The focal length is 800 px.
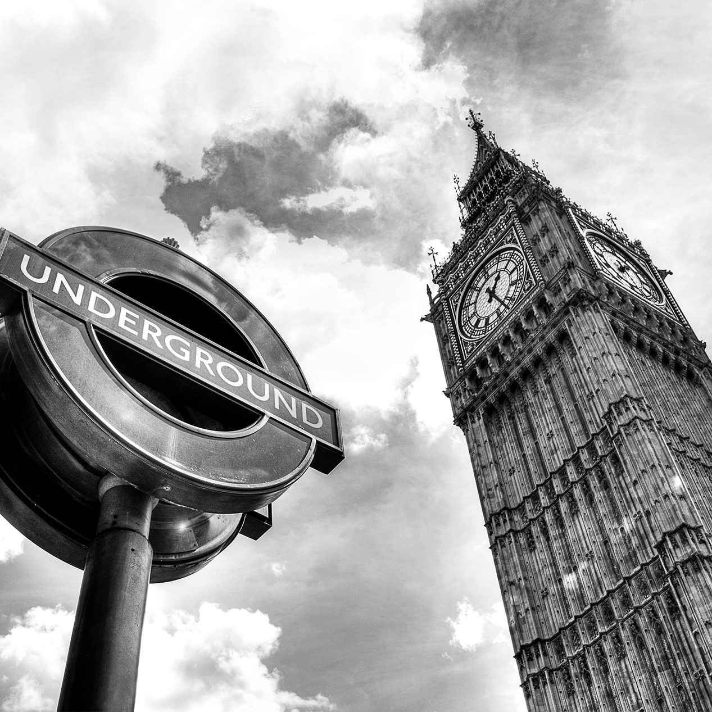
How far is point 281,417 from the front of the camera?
185 inches

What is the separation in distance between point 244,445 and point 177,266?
150 centimetres

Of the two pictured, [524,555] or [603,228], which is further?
[603,228]

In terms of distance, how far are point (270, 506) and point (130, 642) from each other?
209 centimetres

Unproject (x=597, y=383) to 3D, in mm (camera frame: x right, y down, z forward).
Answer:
(10865, 1238, 35750)

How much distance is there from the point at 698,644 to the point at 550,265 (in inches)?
843

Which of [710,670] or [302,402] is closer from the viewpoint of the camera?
[302,402]

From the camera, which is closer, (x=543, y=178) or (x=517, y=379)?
(x=517, y=379)

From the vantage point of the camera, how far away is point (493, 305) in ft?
150

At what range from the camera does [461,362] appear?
45719 mm

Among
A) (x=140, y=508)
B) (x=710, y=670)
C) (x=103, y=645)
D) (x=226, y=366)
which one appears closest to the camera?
(x=103, y=645)

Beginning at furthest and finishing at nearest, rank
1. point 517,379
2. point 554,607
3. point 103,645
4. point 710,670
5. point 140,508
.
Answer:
point 517,379, point 554,607, point 710,670, point 140,508, point 103,645

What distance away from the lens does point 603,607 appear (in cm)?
3094

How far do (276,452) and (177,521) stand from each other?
28.5 inches

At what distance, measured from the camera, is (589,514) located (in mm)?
33688

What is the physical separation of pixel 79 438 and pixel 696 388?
4206cm

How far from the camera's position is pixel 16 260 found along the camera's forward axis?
3998mm

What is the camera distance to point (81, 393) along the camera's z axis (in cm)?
371

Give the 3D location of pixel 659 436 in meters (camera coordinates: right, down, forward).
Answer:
(12.37, 3.28, 32.41)

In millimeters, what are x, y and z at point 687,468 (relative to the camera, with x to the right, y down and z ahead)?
(13605, 4612, 32625)

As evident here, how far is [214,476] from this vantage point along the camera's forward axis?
3961mm

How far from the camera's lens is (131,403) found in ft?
12.8

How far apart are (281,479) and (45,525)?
1.29 m
